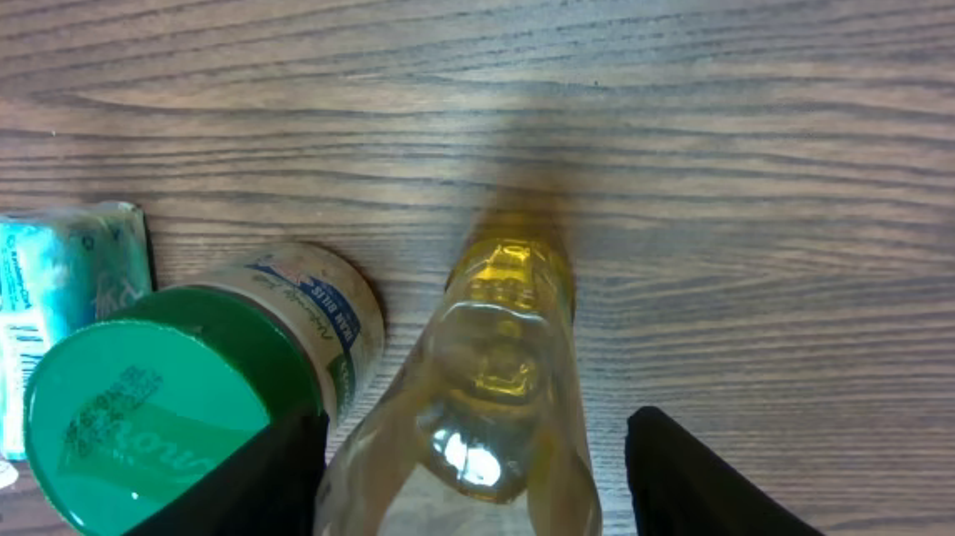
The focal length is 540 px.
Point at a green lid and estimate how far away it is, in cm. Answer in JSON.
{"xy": [169, 380], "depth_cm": 12.2}
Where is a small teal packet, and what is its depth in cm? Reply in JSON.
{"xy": [54, 260], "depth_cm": 16.4}
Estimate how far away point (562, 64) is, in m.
0.180
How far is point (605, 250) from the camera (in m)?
0.190
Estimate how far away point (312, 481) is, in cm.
8.6
